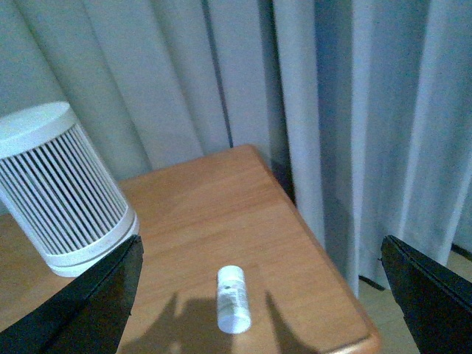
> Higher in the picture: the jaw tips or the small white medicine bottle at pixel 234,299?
the jaw tips
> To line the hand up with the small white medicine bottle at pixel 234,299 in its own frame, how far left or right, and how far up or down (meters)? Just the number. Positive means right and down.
[-0.010, 0.151]
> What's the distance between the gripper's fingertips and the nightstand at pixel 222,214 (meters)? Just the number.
0.304
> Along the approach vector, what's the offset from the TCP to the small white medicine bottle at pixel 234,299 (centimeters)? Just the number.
9.6
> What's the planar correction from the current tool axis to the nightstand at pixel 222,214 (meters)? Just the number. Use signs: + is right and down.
[-0.028, 0.171]
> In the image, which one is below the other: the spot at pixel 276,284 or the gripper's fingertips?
the spot at pixel 276,284
